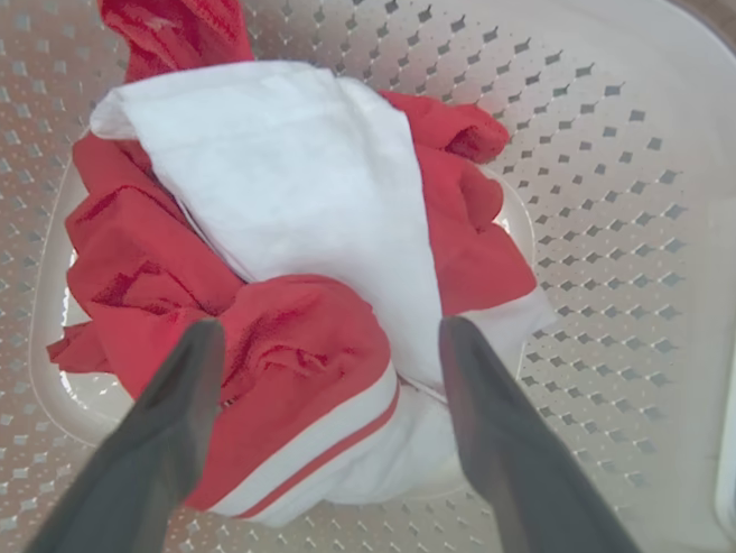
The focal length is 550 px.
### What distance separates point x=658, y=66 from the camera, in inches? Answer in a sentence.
Seen from the camera, point x=658, y=66 lies at a depth of 7.8 inches.

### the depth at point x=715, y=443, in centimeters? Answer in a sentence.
The depth of point x=715, y=443 is 19.2 centimeters.

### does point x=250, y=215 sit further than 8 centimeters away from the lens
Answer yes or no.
Yes.

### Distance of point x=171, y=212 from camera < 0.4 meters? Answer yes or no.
Yes.

